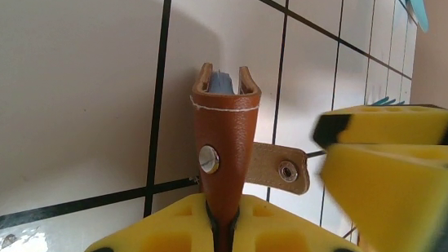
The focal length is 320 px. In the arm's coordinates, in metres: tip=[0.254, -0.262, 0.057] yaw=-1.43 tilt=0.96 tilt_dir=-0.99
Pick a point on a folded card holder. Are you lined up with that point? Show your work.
Folded card holder: at (224, 134)
Spot straight below the gripper: (123, 176)
Gap right in the picture ≈ -0.010 m, ignoring height (the point only appears right of the landing spot because of the viewpoint)
Gap up in the picture ≈ 0.026 m
Picture right, in the arm's axes = (cos(yaw), sin(yaw)) = (cos(-1.43), sin(-1.43)) = (0.140, -0.990)
Picture up, in the arm's axes = (-sin(yaw), cos(yaw)) = (0.990, 0.140)
Move = gap right * picture right + gap up * picture up = -0.010 * (0.140, -0.990) + 0.026 * (0.990, 0.140) = (0.024, 0.014) m
New position = tip + move = (0.254, -0.262) + (0.024, 0.014) = (0.278, -0.248) m
Distance to move = sqrt(0.024^2 + 0.014^2) = 0.028 m
Lined up (within 0.02 m)? 0.028 >= 0.02, so no
